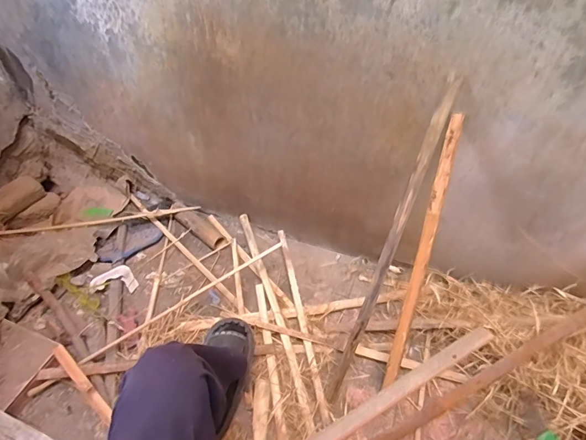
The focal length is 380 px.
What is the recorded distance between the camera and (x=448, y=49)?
702 millimetres

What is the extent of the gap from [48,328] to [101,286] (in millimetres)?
171

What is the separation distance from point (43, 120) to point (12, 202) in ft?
0.975

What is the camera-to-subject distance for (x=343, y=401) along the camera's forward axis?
93.2cm

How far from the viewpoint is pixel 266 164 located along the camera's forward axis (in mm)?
1095

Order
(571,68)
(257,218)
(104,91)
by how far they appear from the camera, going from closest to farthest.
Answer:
1. (571,68)
2. (104,91)
3. (257,218)

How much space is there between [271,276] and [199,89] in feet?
1.886

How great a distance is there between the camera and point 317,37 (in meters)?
0.775

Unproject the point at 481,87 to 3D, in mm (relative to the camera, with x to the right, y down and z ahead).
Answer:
(361, -255, 727)

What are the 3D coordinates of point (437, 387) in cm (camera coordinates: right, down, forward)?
(36.1, 41.9, 94.8)

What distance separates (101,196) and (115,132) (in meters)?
0.333

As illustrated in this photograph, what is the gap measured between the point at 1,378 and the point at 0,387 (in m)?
0.022

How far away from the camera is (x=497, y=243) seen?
99.1cm

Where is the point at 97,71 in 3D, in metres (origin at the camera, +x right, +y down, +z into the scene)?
(-0.548, -0.418, 1.064)

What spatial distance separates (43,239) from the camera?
1202 mm

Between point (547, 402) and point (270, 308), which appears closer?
point (547, 402)

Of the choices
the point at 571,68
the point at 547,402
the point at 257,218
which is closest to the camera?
the point at 571,68

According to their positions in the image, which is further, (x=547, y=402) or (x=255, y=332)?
(x=255, y=332)

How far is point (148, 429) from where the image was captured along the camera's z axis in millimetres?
437

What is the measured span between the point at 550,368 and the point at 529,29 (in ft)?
2.234

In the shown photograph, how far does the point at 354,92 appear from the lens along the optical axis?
831 millimetres

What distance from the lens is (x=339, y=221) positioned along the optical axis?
1.141 meters

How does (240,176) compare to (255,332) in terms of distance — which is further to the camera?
(240,176)
